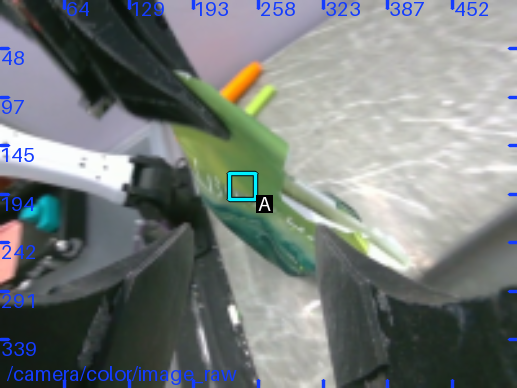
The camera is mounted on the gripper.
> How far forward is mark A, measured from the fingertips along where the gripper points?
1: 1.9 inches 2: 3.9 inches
2
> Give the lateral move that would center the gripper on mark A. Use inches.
0.6 inches left
